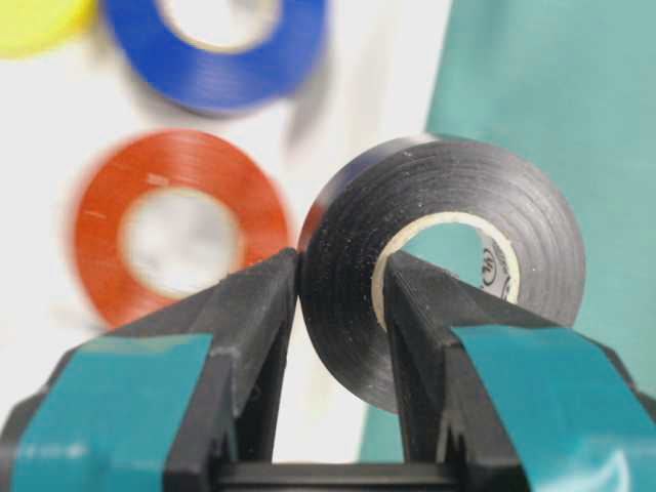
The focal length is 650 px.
[request] Work out how far the surface at (234,113) is from the camera's viewpoint. Roughly is fine.
[reply] around 23 cm
[request] Checking: how far is the surface at (587,222) from the surface at (234,113)? Roughly is fine.
[reply] around 14 cm
[request] The surface at (60,89) — depth? Roughly is fine.
[reply] around 23 cm
[request] Checking: how far is the surface at (295,387) from my camera right now? Roughly is fine.
[reply] around 22 cm
[request] Checking: how far is the surface at (276,197) from my camera right now? Roughly is fine.
[reply] around 22 cm
[request] Estimate the real-world distance between the surface at (60,89) and the surface at (556,176). Roughly is fine.
[reply] around 18 cm
